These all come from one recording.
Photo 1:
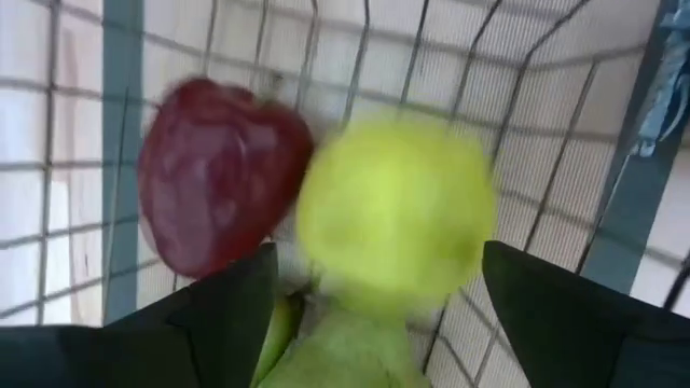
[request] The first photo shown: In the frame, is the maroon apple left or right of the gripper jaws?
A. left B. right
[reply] A
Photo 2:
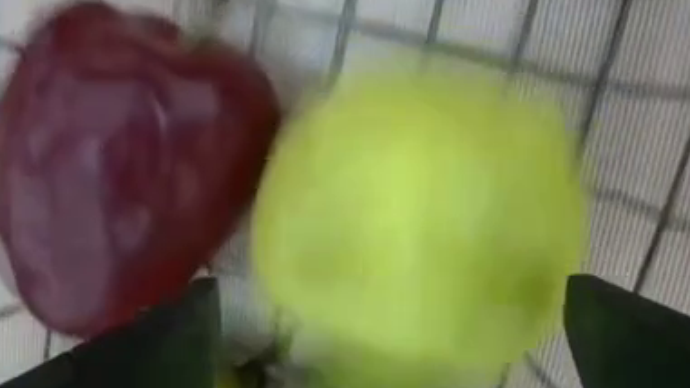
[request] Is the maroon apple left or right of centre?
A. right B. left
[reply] B
